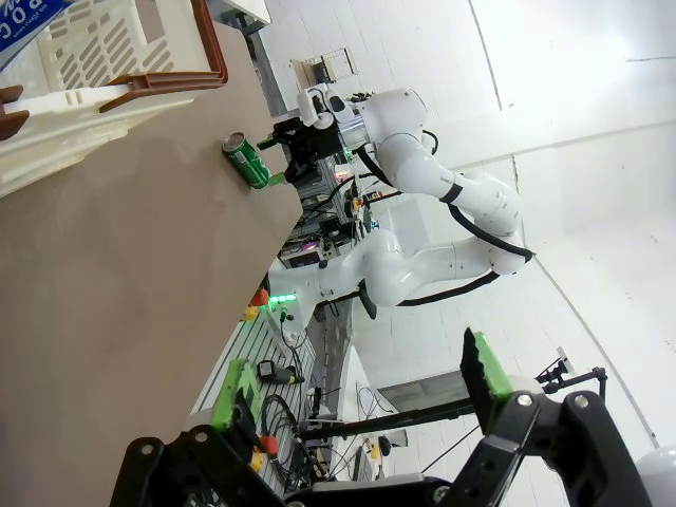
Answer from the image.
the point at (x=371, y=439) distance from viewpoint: 1.3 m
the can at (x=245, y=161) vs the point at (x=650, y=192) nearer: The can at (x=245, y=161)
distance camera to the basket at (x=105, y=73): 0.3 m
